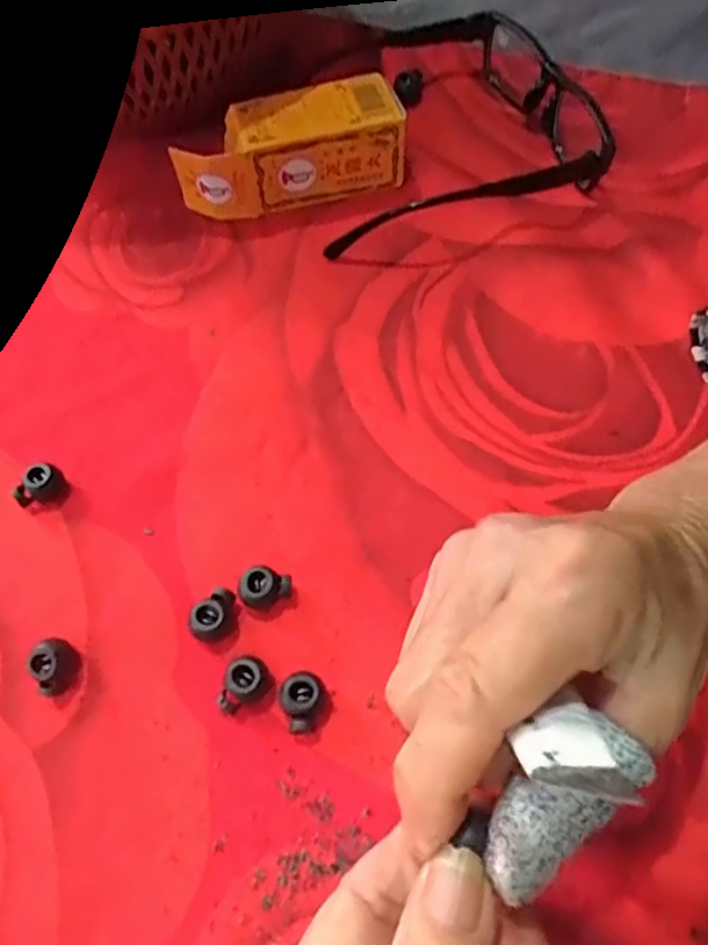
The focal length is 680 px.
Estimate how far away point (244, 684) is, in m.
0.23
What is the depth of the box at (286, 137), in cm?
34.2
